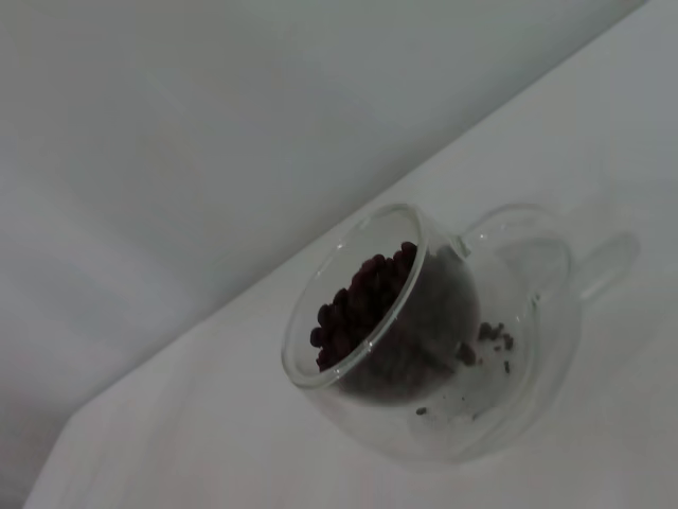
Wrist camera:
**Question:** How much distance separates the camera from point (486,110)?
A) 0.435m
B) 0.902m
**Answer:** A)

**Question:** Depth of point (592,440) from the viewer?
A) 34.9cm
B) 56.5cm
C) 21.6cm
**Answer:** C)

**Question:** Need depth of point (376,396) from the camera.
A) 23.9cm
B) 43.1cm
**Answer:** A)

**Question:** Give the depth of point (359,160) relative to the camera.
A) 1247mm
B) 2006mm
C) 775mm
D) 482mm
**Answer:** D)

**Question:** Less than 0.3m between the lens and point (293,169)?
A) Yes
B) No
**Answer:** B)

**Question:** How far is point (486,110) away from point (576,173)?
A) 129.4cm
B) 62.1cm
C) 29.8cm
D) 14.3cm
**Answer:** D)

